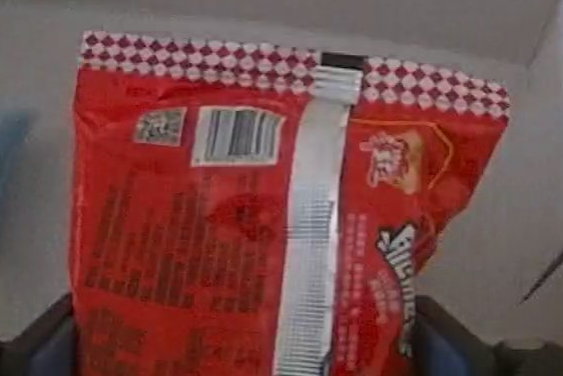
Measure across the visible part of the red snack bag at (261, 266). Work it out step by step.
True size: about 6.3 cm
Endpoints: (70, 253), (415, 277)
Size in the image = sqrt((415 - 70)^2 + (277 - 253)^2) = 346 px
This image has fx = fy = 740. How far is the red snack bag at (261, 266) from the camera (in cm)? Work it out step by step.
Depth = focal length * true size / size in the image = 740 * 6.3 / 346 = 13.5 cm
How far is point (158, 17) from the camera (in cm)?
30.4
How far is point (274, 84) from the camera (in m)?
0.150
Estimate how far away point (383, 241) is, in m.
0.128
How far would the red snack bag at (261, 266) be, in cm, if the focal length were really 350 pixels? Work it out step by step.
Depth = focal length * true size / size in the image = 350 * 6.3 / 346 = 6.4 cm
